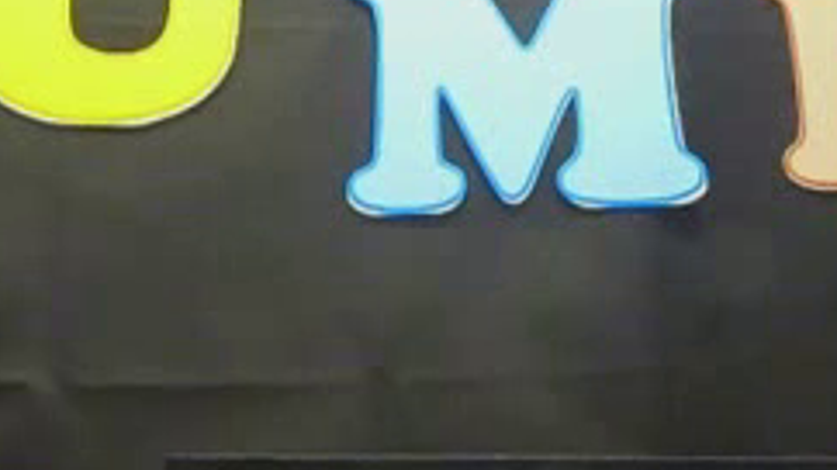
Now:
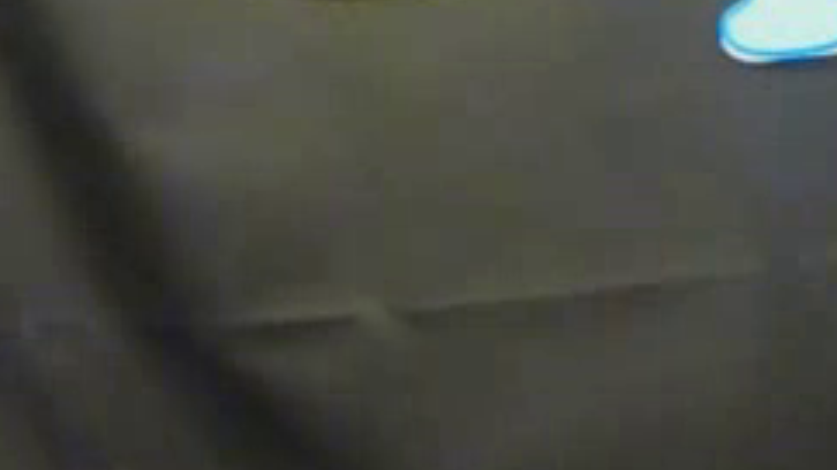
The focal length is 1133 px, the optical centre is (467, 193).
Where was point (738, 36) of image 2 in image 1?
[360, 193]
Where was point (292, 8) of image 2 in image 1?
[12, 127]
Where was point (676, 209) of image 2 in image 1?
[289, 322]
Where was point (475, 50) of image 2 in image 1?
[151, 180]
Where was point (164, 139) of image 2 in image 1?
out of view
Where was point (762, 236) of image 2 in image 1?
[359, 351]
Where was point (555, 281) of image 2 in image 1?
[183, 374]
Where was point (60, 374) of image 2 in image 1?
out of view
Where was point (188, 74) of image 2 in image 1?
out of view
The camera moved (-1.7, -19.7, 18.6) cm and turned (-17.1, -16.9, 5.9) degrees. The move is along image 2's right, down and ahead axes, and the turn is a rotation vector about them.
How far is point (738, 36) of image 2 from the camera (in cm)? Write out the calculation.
Match in image 1: (360, 193)
Lens distortion: too large to triangulate
Estimated depth: about 87.1 cm
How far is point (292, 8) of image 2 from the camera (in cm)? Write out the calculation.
Match in image 1: (12, 127)
Lens distortion: too large to triangulate
Estimated depth: about 89.8 cm
